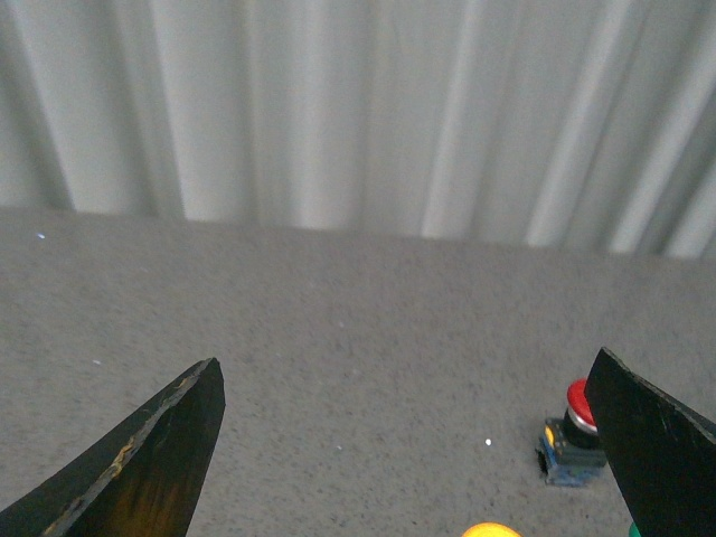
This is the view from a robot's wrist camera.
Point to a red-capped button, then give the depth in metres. (573, 437), 0.29 m
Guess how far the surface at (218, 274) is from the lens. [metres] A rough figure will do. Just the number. 0.51
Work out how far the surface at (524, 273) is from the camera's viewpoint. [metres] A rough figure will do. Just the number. 0.55
